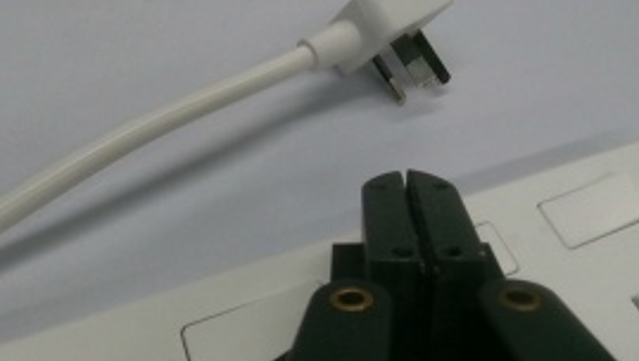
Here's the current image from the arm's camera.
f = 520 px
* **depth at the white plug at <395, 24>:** 6.0 inches
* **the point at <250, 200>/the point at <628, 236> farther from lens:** the point at <250, 200>
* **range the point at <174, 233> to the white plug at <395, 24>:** 3.4 inches
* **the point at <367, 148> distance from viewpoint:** 6.4 inches
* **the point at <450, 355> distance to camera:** 3.0 inches
